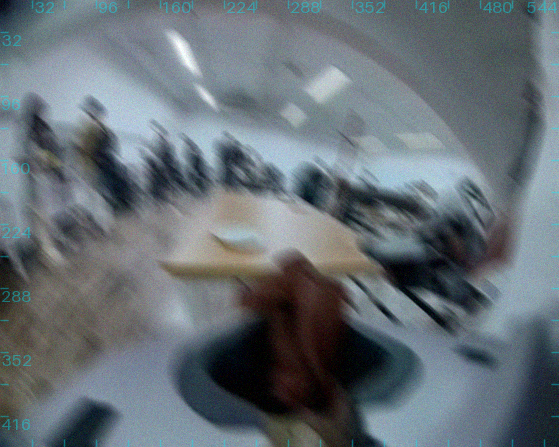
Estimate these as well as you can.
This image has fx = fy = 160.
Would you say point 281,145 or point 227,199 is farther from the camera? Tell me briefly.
It's point 281,145.
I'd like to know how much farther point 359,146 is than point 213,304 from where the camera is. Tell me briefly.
4.0 metres, approximately.
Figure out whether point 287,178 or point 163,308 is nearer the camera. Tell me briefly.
Point 163,308 is the nearer one.
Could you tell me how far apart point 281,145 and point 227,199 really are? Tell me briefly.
Estimated: 5.0 metres.
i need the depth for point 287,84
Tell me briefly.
Roughly 3.4 metres from the viewpoint.
